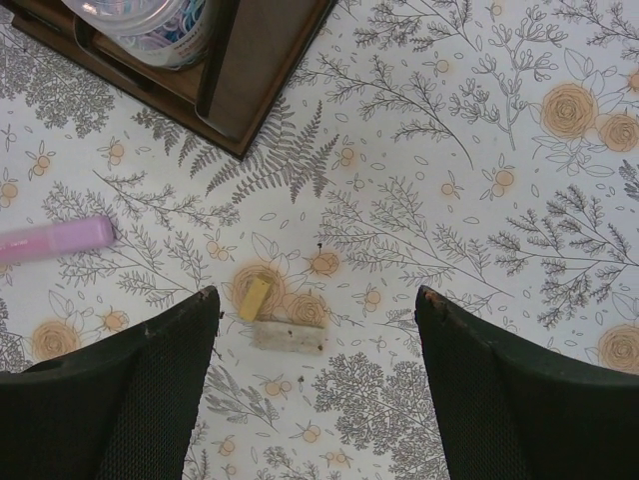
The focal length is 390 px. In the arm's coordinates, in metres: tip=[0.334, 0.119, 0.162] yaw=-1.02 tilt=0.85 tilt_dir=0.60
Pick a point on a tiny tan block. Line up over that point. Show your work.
Tiny tan block: pixel (272, 335)
Spot straight below the gripper: (329, 265)
Gap right in the image: about -0.042 m
Gap up in the image: about -0.052 m
Image right, in the arm's axes = (cos(yaw), sin(yaw)) = (cos(-1.02), sin(-1.02)) = (0.523, -0.852)
Image up, in the arm's axes = (-sin(yaw), cos(yaw)) = (0.852, 0.523)
Move = gap right * image right + gap up * image up = -0.042 * (0.523, -0.852) + (-0.052) * (0.852, 0.523) = (-0.066, 0.009) m
Target = tip + move = (0.334, 0.119) + (-0.066, 0.009) = (0.268, 0.128) m
Length of the move = sqrt((-0.066)^2 + 0.009^2) = 0.067 m
Already lined up (within 0.02 m)? 0.067 >= 0.02, so no
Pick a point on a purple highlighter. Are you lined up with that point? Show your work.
Purple highlighter: pixel (87, 234)
Spot straight below the gripper: (329, 265)
Gap right in the image: about -0.179 m
Gap up in the image: about 0.023 m
Image right, in the arm's axes = (cos(yaw), sin(yaw)) = (cos(-1.02), sin(-1.02)) = (0.523, -0.852)
Image up, in the arm's axes = (-sin(yaw), cos(yaw)) = (0.852, 0.523)
Move = gap right * image right + gap up * image up = -0.179 * (0.523, -0.852) + 0.023 * (0.852, 0.523) = (-0.074, 0.165) m
Target = tip + move = (0.334, 0.119) + (-0.074, 0.165) = (0.260, 0.284) m
Length of the move = sqrt((-0.074)^2 + 0.165^2) = 0.181 m
Lined up (within 0.02 m)? 0.181 >= 0.02, so no
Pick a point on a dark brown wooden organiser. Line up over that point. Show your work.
Dark brown wooden organiser: pixel (223, 97)
Spot straight below the gripper: (329, 265)
Gap right in the image: about -0.055 m
Gap up in the image: about 0.097 m
Image right, in the arm's axes = (cos(yaw), sin(yaw)) = (cos(-1.02), sin(-1.02)) = (0.523, -0.852)
Image up, in the arm's axes = (-sin(yaw), cos(yaw)) = (0.852, 0.523)
Move = gap right * image right + gap up * image up = -0.055 * (0.523, -0.852) + 0.097 * (0.852, 0.523) = (0.054, 0.098) m
Target = tip + move = (0.334, 0.119) + (0.054, 0.098) = (0.388, 0.217) m
Length of the move = sqrt(0.054^2 + 0.098^2) = 0.112 m
Already lined up (within 0.02 m)? 0.112 >= 0.02, so no
